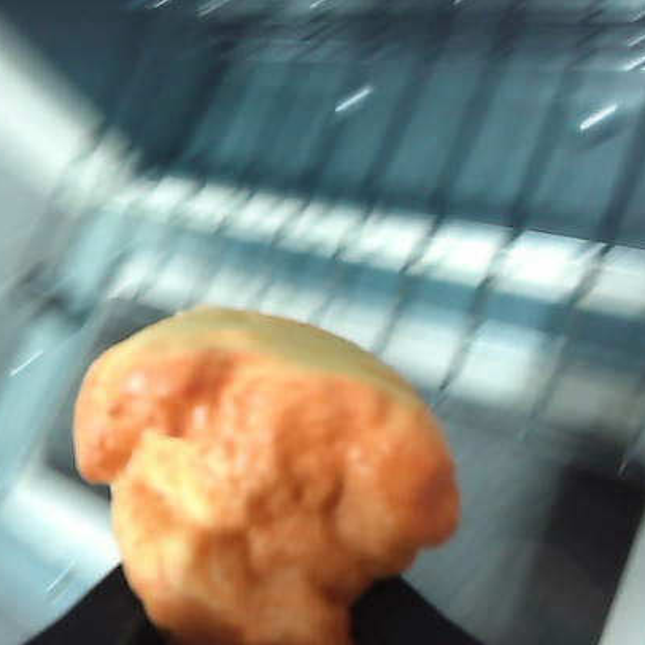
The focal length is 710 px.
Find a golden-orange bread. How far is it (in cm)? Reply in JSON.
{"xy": [277, 467], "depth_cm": 8.2}
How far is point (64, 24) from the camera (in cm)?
29.1
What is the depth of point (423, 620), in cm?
8.4
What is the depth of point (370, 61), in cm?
30.8
